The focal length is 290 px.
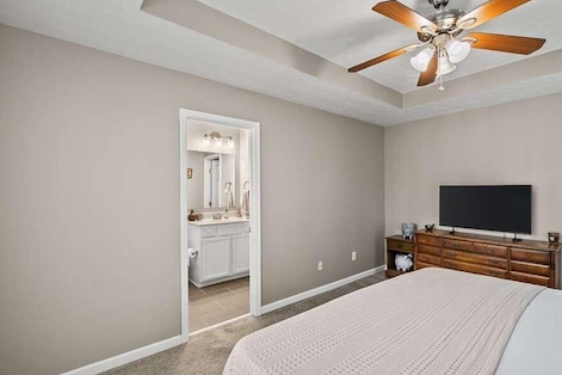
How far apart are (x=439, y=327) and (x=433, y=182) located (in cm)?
305

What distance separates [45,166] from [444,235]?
399 centimetres

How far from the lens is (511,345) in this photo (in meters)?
1.23

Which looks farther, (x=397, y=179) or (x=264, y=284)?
(x=397, y=179)

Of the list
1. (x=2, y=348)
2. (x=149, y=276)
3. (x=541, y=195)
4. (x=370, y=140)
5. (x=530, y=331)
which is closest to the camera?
(x=530, y=331)

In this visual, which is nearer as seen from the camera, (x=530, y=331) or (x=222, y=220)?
(x=530, y=331)

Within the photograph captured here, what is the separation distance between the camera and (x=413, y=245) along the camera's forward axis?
3.83m

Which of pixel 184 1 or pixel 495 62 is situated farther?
pixel 495 62

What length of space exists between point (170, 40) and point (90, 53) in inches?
25.2

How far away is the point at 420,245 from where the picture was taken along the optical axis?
369 centimetres

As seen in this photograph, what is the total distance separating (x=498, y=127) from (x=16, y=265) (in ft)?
15.7

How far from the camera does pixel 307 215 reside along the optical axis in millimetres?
3617

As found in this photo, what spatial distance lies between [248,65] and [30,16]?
139 cm

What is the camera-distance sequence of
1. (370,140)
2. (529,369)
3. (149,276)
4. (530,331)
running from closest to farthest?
(529,369)
(530,331)
(149,276)
(370,140)

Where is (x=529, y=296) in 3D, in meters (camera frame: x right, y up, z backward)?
(1.57, -0.69, -1.73)

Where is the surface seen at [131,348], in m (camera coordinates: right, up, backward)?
(-1.18, -1.29, -2.37)

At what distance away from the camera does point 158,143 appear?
98.6 inches

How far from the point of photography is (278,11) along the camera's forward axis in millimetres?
2067

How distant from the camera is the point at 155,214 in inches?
98.4

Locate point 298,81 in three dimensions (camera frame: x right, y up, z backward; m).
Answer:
(0.19, 1.02, -2.81)

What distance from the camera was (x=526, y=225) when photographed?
3.10 m

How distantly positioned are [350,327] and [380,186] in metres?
3.44

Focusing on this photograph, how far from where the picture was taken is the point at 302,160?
3.56 meters
